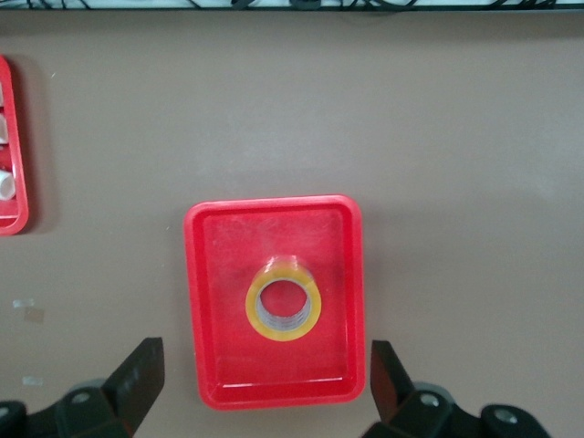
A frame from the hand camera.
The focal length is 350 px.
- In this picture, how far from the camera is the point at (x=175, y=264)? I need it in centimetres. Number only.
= 55.9
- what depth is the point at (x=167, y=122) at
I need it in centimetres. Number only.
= 53.4
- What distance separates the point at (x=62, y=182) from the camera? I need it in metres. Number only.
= 0.540
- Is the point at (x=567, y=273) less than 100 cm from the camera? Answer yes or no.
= yes
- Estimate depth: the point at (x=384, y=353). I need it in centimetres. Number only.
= 13.3
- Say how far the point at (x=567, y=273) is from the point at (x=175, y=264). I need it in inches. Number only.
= 25.2
